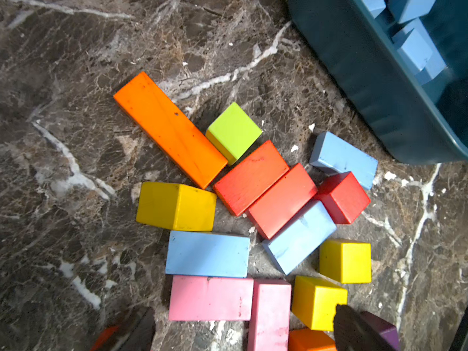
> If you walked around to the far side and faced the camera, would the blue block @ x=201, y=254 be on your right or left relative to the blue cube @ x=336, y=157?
right
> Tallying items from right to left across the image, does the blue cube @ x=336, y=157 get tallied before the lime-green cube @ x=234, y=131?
yes
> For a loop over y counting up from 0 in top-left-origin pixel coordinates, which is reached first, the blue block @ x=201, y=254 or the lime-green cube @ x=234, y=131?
the lime-green cube
